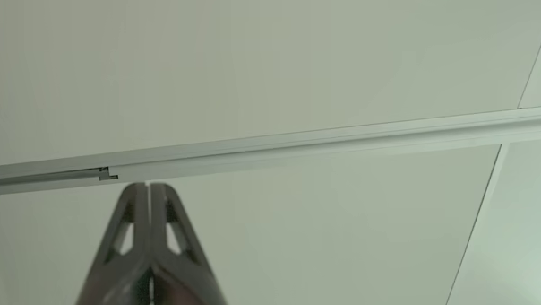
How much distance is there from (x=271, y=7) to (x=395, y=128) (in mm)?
223

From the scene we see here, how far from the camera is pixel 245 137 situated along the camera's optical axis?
1.903 feet

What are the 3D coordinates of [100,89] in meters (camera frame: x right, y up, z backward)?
(-0.201, 0.076, -0.504)

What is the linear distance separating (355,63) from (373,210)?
0.844 ft

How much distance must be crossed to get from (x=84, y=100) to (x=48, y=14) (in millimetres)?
112

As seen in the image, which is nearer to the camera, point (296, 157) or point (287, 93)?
point (287, 93)

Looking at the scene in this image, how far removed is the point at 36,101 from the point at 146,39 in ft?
0.538

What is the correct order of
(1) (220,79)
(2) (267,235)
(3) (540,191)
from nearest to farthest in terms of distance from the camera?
1. (1) (220,79)
2. (2) (267,235)
3. (3) (540,191)

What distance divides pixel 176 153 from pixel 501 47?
39.3 cm

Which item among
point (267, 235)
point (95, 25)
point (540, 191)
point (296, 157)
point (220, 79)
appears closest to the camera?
point (95, 25)

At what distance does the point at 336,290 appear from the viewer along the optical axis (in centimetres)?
78.1

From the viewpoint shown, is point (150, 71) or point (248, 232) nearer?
point (150, 71)

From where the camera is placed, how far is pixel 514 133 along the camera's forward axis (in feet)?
2.140

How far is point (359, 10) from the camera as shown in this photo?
0.503 metres

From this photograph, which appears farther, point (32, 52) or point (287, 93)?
point (287, 93)

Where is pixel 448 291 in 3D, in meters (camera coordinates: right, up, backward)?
(0.295, -0.235, -0.853)

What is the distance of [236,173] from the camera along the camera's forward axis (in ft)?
2.004

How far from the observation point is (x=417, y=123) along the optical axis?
23.41 inches

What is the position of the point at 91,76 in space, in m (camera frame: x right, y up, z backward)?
(-0.208, 0.090, -0.492)

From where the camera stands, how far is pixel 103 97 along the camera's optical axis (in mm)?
509

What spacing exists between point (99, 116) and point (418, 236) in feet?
1.706

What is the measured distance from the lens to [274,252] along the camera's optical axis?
2.310 feet

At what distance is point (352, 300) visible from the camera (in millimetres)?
801
